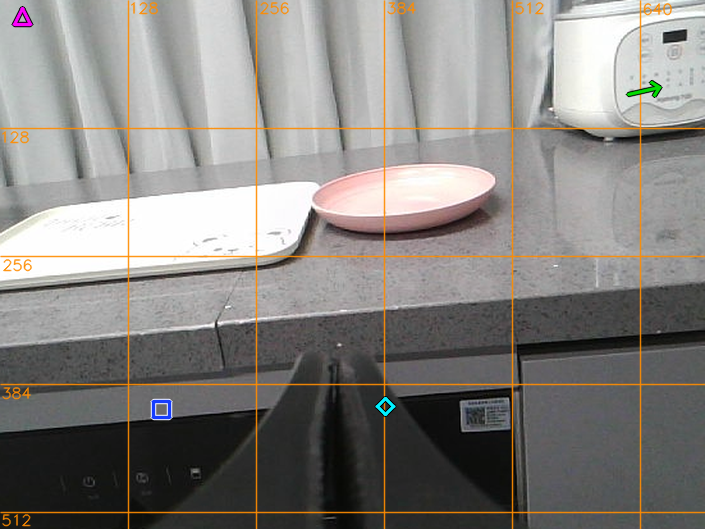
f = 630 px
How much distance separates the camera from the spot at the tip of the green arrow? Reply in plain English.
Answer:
Along the camera's viewing axis, the spot at the tip of the green arrow is 824 mm out.
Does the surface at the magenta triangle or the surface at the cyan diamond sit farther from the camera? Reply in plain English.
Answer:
In this photo, of the surface at the magenta triangle and the surface at the cyan diamond, the more distant one is the surface at the magenta triangle.
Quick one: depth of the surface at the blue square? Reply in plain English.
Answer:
Measured from the camera, the surface at the blue square is 527 mm away.
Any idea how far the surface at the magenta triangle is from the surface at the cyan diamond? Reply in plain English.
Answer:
The estimated distance from the surface at the cyan diamond to the surface at the magenta triangle is 1160 mm.
